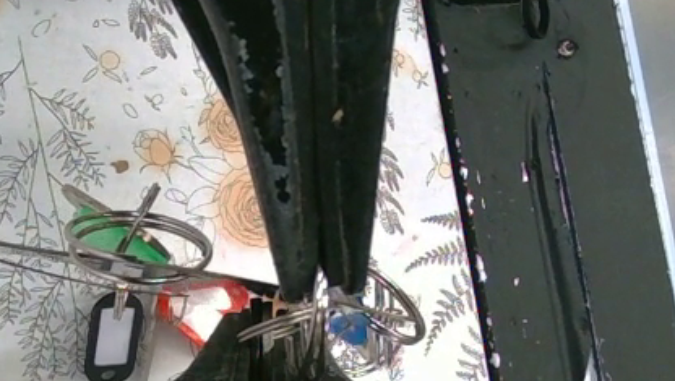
1. Please tell me whether the spot at pixel <46, 190> or the spot at pixel <563, 185> is farther from the camera.
the spot at pixel <563, 185>
2. What's the range from the camera to the spot at pixel <46, 192>, in centimetres?
30.6 cm
3. Out of the spot at pixel <627, 303> and the spot at pixel <229, 162>, which is closer in?
the spot at pixel <229, 162>
4. Now find how far the spot at pixel <46, 190> is from the spot at pixel <563, 185>. (Unit: centimetres)
27.1 cm
5. Along the viewing direction, how far away is the spot at pixel <416, 291>, in centimetres?
35.9 cm
6. how far away is the spot at pixel <49, 34> from the camera in this shot
(Unit: centimetres)
31.9 cm
